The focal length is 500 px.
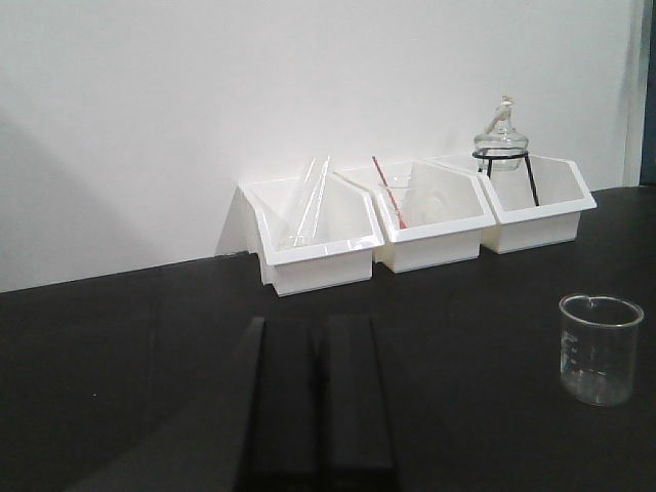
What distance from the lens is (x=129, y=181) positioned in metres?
0.753

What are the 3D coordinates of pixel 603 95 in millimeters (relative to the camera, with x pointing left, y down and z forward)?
(-534, -237, 947)

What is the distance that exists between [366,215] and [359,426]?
58.3 centimetres

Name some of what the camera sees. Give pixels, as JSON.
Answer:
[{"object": "beaker", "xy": [600, 350]}]

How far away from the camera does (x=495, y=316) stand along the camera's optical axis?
1.785 ft

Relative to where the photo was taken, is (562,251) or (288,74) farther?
(288,74)

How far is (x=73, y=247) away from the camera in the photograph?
0.754 m

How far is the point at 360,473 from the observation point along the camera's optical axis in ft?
0.233

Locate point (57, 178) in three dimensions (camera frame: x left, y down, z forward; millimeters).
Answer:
(368, -63, 726)

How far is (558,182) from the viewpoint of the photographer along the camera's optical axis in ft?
2.471

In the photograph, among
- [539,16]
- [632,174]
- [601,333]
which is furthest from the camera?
[632,174]

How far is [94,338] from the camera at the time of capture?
57.9 cm

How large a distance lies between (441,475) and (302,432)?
0.073ft

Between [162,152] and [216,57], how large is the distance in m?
0.161

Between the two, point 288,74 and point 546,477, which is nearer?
point 546,477

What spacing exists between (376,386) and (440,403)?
1.173 feet

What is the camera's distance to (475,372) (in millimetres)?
451

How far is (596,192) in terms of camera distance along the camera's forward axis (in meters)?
0.980
